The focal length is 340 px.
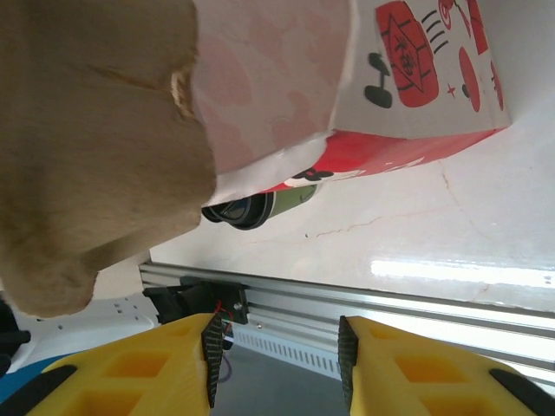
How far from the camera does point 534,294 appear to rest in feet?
0.93

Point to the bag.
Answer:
(416, 78)

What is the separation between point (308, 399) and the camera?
1.682 ft

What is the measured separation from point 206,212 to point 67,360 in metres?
0.44

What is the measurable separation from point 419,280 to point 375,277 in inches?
1.98

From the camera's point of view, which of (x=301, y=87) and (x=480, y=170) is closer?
(x=301, y=87)

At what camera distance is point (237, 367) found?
2.084 ft

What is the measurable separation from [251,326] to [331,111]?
0.54m

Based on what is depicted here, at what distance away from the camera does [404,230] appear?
0.35 m

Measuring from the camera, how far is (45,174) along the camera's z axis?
0.210ft

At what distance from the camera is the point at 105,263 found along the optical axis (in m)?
0.09

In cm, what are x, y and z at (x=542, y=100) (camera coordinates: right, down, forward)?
(20.3, -8.2, 25.7)

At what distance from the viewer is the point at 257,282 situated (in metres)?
0.54

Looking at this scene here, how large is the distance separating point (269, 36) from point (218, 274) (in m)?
0.56

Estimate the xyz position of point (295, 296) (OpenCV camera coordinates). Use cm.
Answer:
(2.8, 12.7, 48.9)

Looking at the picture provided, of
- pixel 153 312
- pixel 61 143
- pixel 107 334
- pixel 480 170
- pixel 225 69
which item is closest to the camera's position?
pixel 61 143

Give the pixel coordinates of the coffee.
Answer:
(260,207)

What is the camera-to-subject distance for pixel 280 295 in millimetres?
511

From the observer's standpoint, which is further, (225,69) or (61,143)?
(225,69)
